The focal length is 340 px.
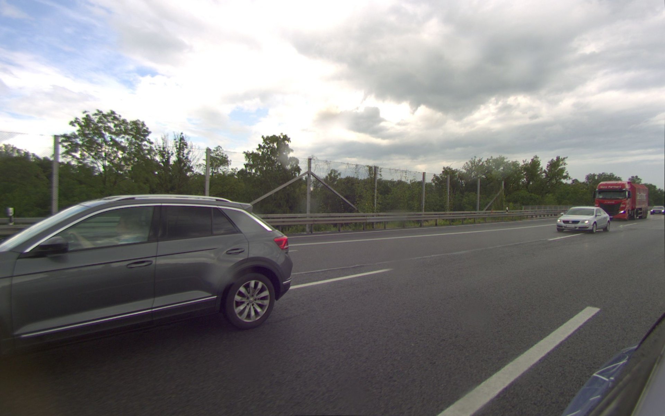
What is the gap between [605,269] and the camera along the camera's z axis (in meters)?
7.82

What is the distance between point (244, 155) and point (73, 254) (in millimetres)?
58454

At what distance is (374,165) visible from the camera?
2453 cm

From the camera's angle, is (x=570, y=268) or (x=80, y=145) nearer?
(x=570, y=268)

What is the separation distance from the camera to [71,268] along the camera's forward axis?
3.04 meters

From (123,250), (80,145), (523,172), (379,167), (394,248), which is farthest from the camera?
(523,172)

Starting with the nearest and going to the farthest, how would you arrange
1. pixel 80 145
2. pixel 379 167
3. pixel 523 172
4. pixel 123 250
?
1. pixel 123 250
2. pixel 379 167
3. pixel 80 145
4. pixel 523 172

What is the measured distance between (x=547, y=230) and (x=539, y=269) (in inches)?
541

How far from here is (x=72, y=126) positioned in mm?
40330

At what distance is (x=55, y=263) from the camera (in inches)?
117

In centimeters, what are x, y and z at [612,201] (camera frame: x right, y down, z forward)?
(2788, -22, 3364)

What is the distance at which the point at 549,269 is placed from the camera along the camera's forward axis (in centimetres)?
782

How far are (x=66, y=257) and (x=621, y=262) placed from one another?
37.6ft

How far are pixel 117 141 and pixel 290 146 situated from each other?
23.8 m

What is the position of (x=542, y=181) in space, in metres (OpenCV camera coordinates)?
(45.73, -4.60, 73.46)

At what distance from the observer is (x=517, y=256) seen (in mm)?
9564

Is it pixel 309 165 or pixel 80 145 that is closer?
pixel 309 165

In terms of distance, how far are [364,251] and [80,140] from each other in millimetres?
41268

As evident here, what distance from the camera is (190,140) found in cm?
6634

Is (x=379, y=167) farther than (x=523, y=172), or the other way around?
(x=523, y=172)

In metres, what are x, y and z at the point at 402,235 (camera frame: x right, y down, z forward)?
(3.41, 1.40, 15.83)

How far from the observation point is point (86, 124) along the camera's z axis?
3982cm

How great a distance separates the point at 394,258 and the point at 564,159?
84365 mm
